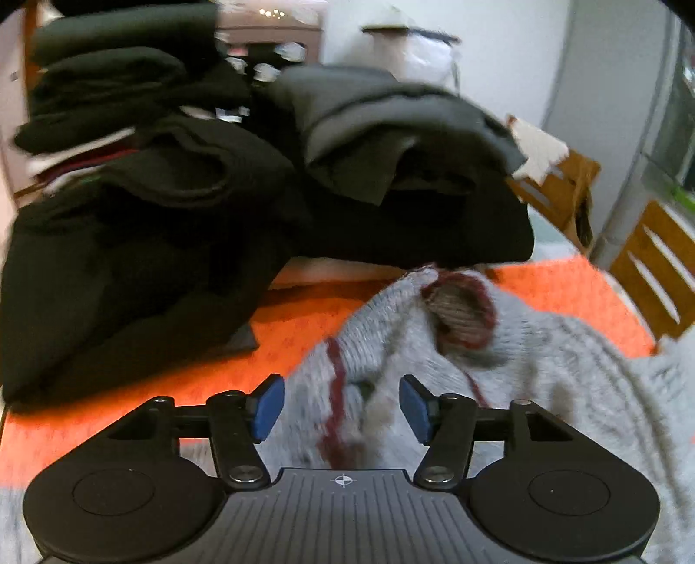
Of the point at <118, 328> and the point at <594, 383>, the more remote from the camera is the point at <594, 383>.
From where the picture was taken, the point at <464, 313> is about 193 mm away.
In camera coordinates, the point at <538, 296> has a depth of 356 mm.
The camera's distance to the point at <347, 137> comes out to 177 mm.
